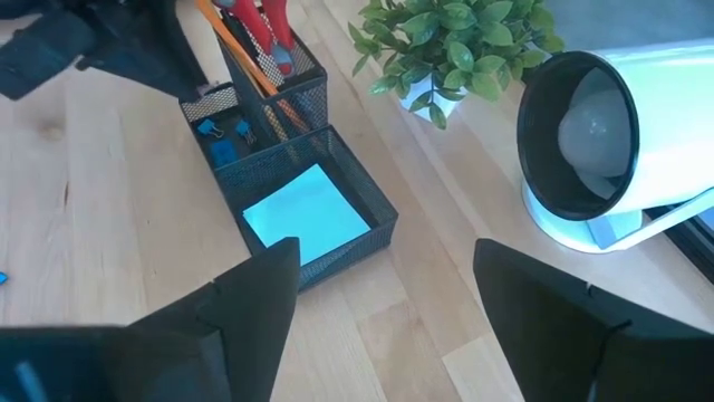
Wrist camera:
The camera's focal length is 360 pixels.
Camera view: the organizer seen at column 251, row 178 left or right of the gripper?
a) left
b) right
a)
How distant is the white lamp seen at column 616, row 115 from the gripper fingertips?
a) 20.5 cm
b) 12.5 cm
a)
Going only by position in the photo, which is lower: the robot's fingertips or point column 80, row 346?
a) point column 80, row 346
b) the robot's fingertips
a)
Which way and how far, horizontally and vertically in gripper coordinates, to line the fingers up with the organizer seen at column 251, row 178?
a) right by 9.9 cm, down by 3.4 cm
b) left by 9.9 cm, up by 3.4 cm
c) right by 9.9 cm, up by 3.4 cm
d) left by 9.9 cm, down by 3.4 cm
d)
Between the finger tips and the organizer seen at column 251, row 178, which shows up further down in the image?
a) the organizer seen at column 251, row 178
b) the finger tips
b)
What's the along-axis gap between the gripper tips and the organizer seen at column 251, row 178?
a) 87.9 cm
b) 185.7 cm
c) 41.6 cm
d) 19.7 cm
d)
